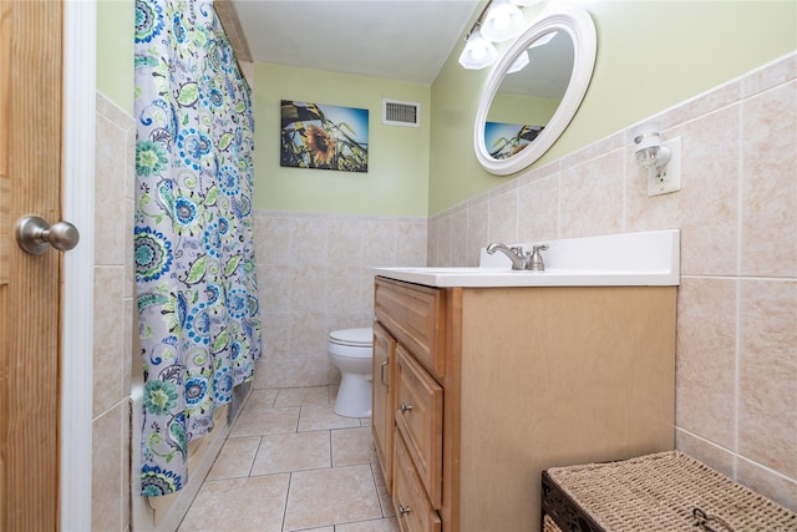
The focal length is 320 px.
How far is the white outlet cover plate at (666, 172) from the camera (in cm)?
70.6
